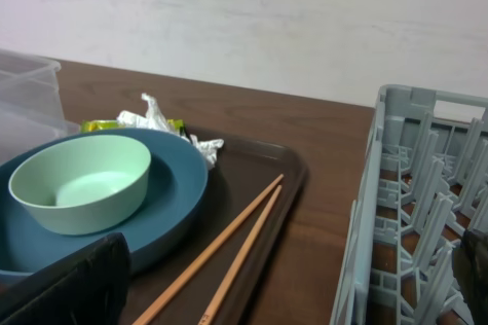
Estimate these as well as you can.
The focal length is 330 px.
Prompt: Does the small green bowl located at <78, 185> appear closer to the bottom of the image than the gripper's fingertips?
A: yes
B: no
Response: B

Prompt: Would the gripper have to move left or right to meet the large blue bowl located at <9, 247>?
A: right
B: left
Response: B

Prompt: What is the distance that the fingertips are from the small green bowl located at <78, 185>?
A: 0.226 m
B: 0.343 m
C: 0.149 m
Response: B

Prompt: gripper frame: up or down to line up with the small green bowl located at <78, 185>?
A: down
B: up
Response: A

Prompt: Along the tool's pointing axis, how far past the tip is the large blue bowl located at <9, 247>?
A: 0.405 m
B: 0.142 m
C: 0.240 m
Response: B

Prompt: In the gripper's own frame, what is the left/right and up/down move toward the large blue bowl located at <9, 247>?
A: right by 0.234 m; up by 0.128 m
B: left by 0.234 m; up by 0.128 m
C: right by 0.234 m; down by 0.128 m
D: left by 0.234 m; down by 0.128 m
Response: D

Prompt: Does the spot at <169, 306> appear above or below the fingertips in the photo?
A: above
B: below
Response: B

